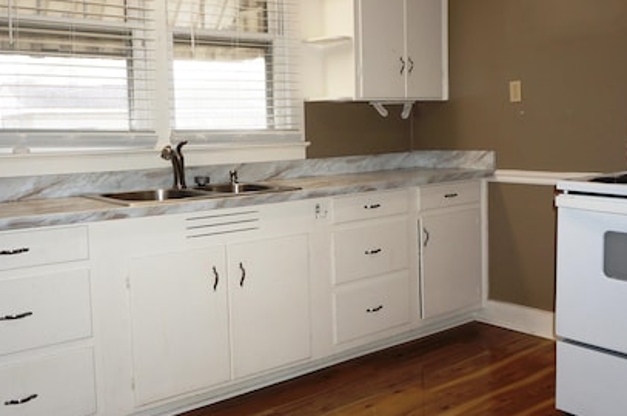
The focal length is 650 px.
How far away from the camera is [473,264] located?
3672 mm

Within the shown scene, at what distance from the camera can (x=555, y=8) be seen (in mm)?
3281

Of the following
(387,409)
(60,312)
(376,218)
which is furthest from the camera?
(376,218)

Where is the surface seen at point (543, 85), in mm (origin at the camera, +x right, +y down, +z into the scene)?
(1207, -644, 3377)

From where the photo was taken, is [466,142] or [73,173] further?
[466,142]

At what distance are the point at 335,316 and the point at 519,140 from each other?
1.42 meters

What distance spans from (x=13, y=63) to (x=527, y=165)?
2563 millimetres

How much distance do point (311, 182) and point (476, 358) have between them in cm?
118

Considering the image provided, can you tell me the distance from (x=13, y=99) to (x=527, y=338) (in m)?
2.76

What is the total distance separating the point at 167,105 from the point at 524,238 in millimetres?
2013

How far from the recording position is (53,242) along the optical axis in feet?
7.37

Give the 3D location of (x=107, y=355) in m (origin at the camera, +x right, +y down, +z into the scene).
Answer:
(-0.75, 0.53, 2.39)

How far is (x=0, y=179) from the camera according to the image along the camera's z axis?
8.58ft

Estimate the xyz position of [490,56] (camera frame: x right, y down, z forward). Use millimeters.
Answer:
(998, -855, 3606)

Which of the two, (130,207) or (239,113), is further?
(239,113)

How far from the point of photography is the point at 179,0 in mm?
3046

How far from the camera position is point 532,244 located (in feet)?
11.5

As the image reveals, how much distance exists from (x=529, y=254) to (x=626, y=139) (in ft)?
2.67

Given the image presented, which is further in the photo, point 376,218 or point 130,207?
point 376,218

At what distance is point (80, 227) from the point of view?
230 cm

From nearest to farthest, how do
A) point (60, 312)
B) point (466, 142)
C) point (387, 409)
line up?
point (60, 312) → point (387, 409) → point (466, 142)

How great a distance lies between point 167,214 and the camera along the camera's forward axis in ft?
8.14

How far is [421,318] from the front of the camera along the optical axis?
3422 mm
